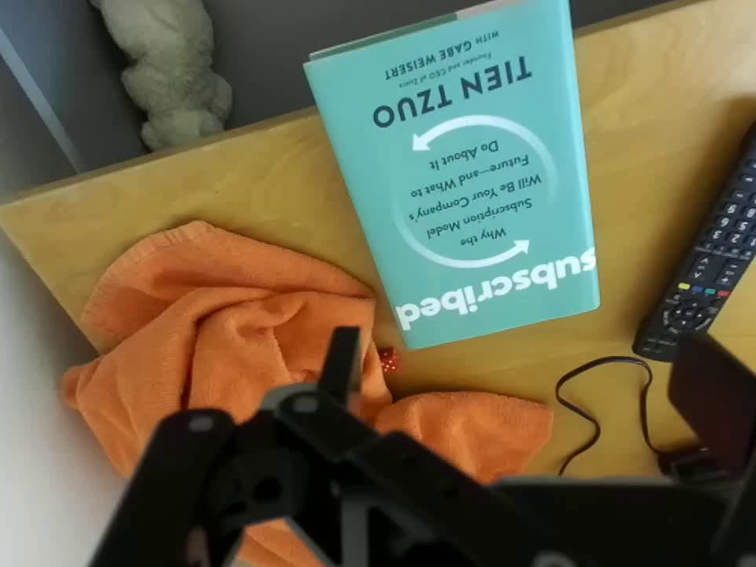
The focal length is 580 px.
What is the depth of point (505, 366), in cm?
52.4
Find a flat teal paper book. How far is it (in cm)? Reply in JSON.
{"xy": [465, 177], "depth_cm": 39.4}
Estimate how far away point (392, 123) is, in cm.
37.1
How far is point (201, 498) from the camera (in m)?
0.089
